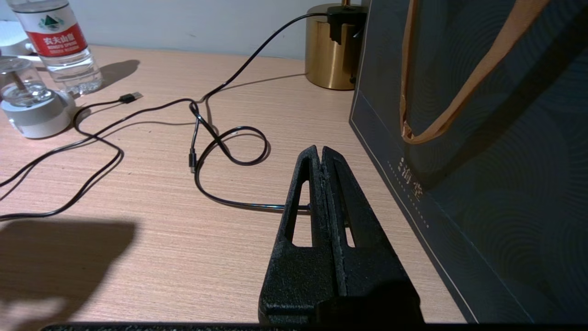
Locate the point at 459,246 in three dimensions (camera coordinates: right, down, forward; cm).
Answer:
(13.1, 6.4, 23.3)

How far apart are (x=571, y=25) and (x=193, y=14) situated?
60.1 centimetres

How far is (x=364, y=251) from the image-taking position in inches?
3.15

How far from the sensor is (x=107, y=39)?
64.3cm

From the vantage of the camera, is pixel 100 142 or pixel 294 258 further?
pixel 100 142

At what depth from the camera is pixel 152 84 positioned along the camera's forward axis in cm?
50.5

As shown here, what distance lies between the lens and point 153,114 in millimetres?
438

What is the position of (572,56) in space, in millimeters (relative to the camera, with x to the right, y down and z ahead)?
(130, -51, 137)

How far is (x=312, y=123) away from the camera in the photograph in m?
0.43

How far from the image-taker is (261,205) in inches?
12.29

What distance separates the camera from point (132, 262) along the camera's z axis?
0.27 meters

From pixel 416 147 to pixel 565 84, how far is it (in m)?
0.13

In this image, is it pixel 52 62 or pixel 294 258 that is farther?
pixel 52 62

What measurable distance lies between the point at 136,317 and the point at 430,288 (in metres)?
0.24

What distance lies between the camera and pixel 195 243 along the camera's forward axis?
28.1cm

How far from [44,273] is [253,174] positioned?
0.21 meters
